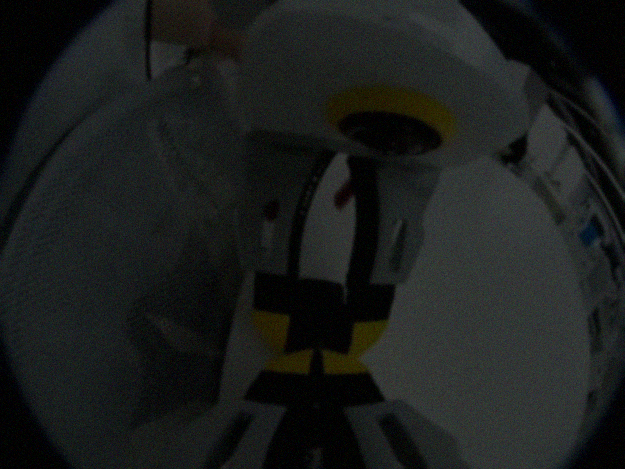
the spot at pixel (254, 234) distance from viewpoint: 9.9 centimeters
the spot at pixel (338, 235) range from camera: 20.3 centimeters
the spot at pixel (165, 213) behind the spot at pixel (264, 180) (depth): 4.2 centimeters
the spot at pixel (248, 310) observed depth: 15.4 centimeters
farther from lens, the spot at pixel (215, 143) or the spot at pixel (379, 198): the spot at pixel (215, 143)
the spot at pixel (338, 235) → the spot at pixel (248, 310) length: 11.0 centimeters
